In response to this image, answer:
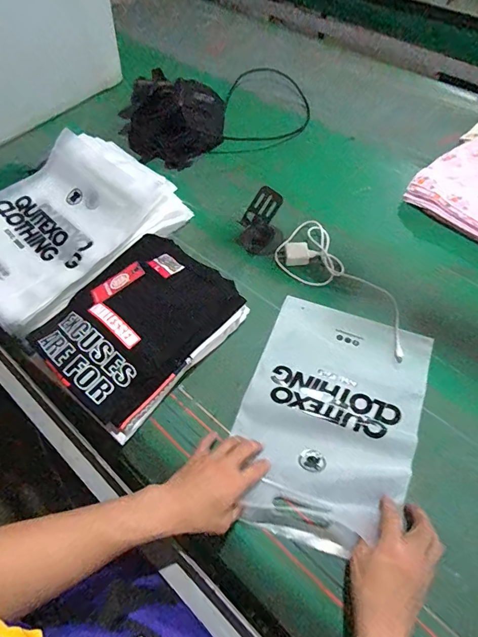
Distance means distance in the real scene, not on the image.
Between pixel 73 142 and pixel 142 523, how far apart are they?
755 mm

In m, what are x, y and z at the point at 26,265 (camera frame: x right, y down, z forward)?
(-0.390, -0.098, 0.710)

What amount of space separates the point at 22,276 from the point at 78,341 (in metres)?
0.226

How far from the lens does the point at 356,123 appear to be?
3.280 ft

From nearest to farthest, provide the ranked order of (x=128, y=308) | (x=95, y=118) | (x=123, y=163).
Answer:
1. (x=128, y=308)
2. (x=123, y=163)
3. (x=95, y=118)

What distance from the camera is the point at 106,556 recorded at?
394mm

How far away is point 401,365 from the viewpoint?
0.616 metres

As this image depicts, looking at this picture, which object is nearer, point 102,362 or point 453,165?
point 102,362

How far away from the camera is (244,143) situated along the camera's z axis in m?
0.962

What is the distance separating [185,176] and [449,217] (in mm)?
573

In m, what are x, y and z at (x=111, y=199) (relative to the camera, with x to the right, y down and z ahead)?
(-0.248, -0.232, 0.755)

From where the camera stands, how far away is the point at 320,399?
591 millimetres

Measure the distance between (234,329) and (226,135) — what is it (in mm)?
566

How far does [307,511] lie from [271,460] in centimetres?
7.9

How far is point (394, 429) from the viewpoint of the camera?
0.558 meters

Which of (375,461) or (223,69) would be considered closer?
(375,461)

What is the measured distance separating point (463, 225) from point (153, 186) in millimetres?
597

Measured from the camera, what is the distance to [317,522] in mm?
497

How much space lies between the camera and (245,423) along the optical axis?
575 mm

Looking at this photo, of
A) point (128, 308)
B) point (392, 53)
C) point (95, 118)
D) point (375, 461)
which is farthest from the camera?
point (392, 53)

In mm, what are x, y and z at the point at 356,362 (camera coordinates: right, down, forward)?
(188, 70, 624)

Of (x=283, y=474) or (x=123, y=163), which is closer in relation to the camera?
(x=283, y=474)

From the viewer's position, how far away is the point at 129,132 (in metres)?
0.951
